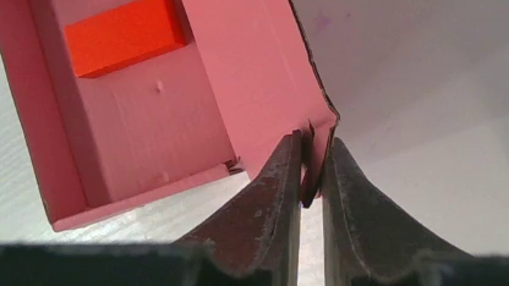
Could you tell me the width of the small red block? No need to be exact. approximately 25 millimetres
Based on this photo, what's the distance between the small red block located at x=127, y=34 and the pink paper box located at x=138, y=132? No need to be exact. approximately 44 millimetres
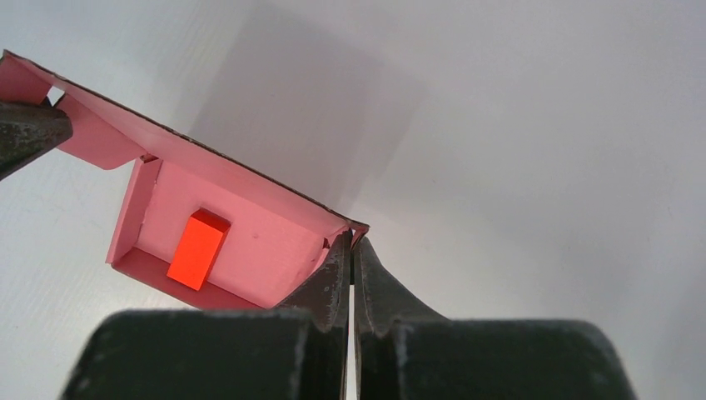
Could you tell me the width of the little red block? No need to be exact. approximately 26 millimetres
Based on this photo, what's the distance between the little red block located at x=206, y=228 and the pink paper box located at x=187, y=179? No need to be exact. approximately 38 millimetres
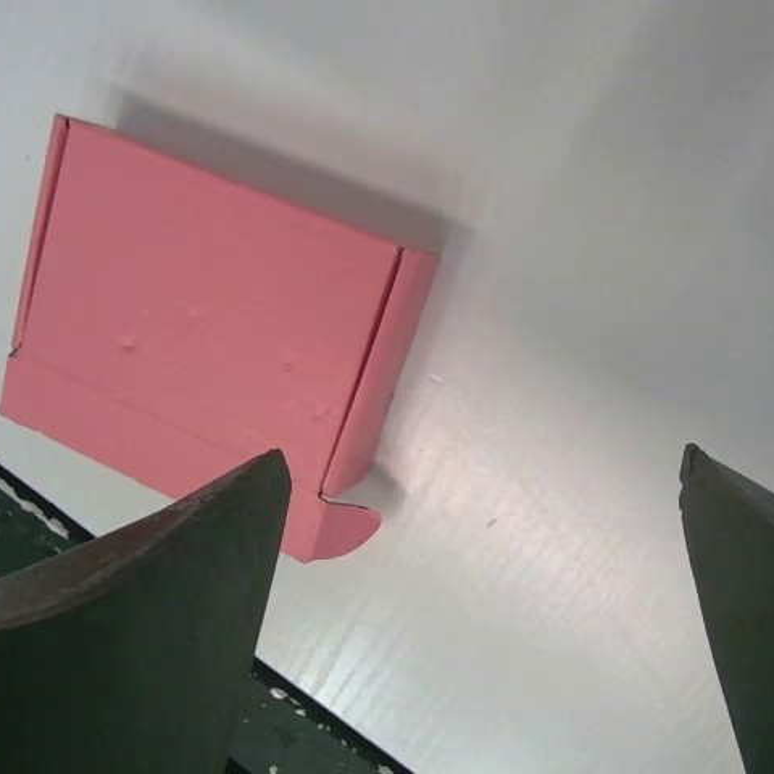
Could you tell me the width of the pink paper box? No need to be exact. approximately 129 millimetres
